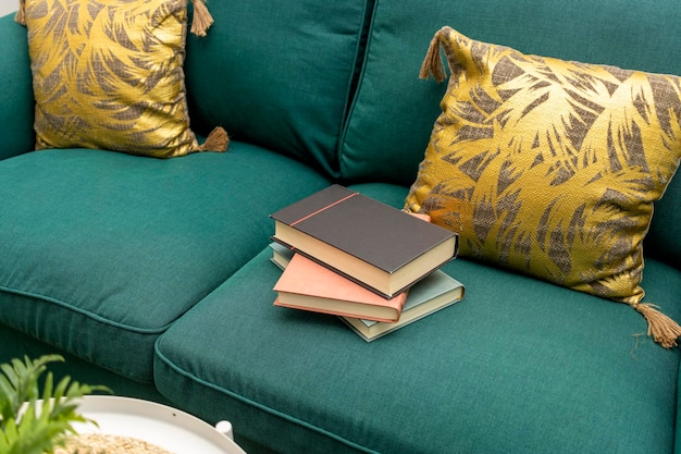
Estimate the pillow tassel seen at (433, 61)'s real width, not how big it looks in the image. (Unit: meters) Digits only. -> 0.03
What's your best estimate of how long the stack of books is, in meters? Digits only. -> 0.26
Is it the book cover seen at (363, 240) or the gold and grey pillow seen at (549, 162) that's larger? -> gold and grey pillow
